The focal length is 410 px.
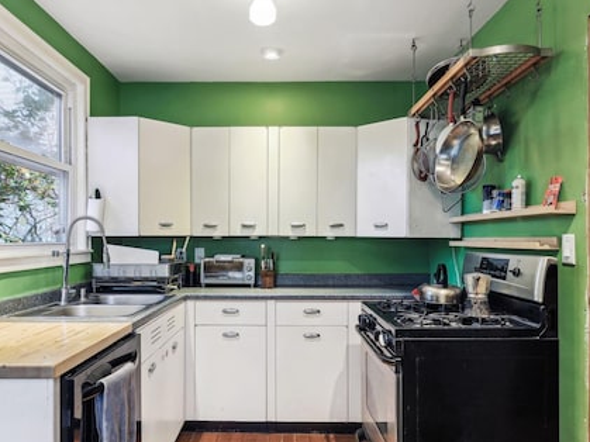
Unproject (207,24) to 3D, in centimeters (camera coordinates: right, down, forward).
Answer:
(-51, -112, 232)

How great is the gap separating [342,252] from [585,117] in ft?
6.06

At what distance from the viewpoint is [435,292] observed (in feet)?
6.79

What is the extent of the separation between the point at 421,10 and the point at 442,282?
1.65m

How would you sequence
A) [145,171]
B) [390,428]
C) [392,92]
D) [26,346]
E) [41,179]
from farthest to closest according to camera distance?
[392,92]
[145,171]
[41,179]
[390,428]
[26,346]

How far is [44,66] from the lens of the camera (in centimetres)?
219

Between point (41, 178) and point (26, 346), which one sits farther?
point (41, 178)

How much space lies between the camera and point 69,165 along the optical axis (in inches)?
99.3

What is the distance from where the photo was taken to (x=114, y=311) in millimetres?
2101

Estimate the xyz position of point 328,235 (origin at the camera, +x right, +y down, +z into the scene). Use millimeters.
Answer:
(234, 110, 2942)

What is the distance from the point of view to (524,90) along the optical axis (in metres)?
2.06

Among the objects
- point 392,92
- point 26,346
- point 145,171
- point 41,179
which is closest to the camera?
point 26,346

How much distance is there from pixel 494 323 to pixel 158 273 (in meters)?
1.92

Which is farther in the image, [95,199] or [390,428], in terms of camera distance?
[95,199]

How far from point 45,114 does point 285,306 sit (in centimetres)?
186

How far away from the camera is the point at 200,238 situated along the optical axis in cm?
315

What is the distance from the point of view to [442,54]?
2841 millimetres

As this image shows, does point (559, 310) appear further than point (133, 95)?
No

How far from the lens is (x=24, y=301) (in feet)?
6.14

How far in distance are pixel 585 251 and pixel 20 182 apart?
2.62m

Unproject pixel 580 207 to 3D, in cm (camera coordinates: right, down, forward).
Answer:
(111, -5, 166)

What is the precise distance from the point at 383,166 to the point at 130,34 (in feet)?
5.94

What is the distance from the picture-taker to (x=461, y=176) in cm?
211
